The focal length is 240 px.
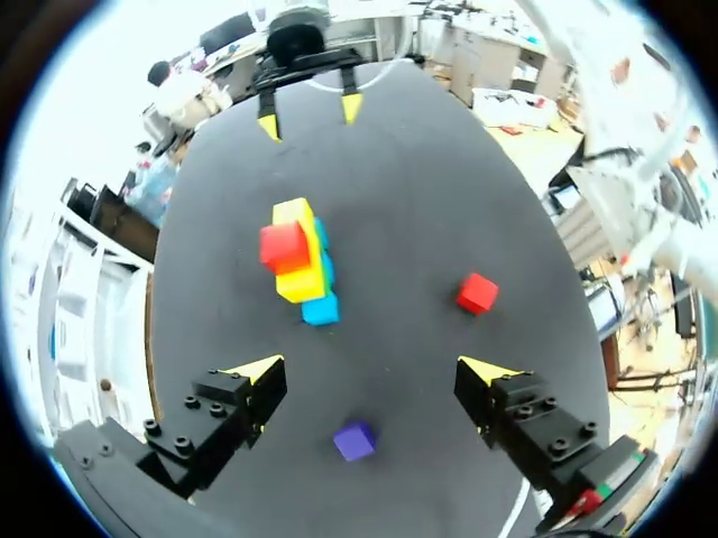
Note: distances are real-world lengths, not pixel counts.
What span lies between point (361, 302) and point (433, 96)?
1.532 feet

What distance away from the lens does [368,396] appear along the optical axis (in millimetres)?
225

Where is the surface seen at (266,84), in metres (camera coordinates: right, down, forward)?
(-0.134, -0.248, 0.211)

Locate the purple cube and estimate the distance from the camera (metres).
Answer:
(355, 439), 0.184 metres

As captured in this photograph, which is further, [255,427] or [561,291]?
[561,291]

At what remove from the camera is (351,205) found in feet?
1.011

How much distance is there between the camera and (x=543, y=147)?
1.326 m

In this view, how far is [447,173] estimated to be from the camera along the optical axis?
317mm

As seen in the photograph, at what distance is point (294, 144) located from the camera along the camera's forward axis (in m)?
0.370

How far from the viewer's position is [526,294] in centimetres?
24.7

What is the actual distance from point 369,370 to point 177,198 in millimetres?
511

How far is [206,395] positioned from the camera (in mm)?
64

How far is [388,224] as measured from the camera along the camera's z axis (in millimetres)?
293

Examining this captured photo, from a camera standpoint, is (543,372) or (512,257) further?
(512,257)

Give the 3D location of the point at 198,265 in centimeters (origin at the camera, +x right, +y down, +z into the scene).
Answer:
(-27.0, -1.5, 30.1)

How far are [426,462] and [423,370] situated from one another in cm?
11.1

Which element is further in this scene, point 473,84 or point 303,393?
point 473,84

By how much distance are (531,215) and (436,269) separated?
0.595ft
